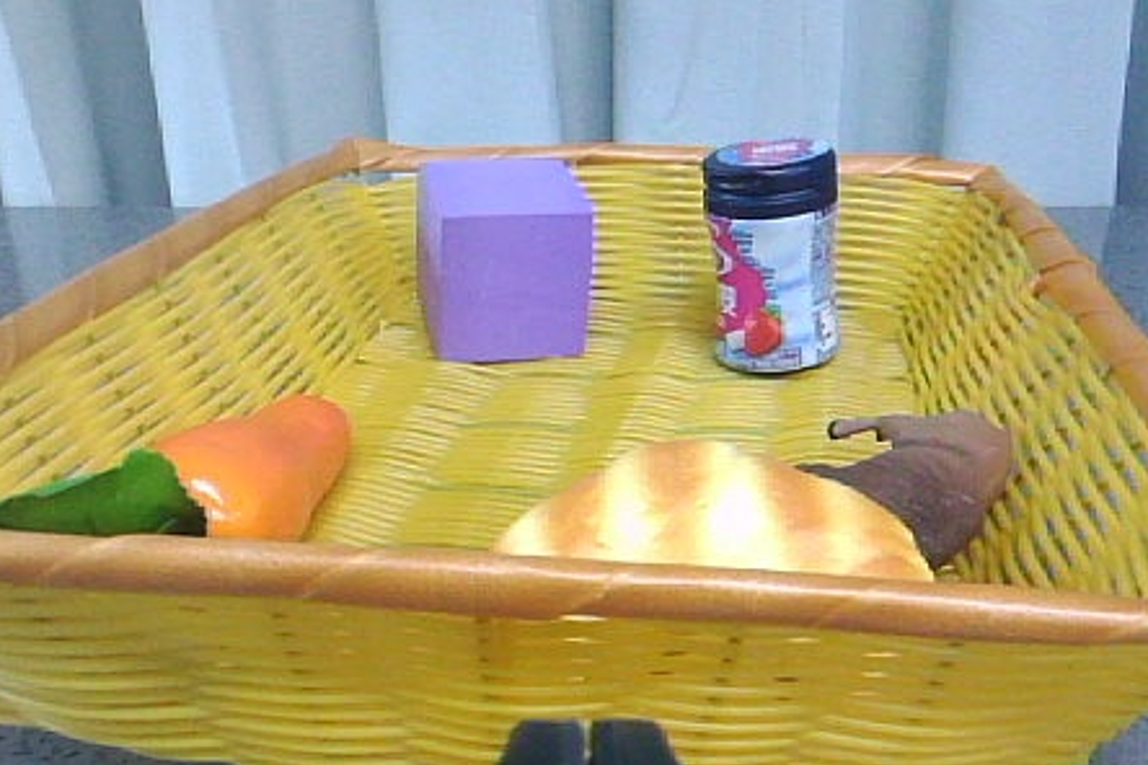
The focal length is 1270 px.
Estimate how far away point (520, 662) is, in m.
0.229
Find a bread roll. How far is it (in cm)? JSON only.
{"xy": [709, 505], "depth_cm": 27.7}
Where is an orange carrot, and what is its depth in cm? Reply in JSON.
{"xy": [262, 469], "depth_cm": 32.7}
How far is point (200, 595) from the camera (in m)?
0.220
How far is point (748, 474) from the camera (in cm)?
28.2
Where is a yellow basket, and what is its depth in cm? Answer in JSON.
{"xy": [376, 649], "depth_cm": 23.0}
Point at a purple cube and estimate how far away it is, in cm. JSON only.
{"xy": [502, 220], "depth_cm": 45.9}
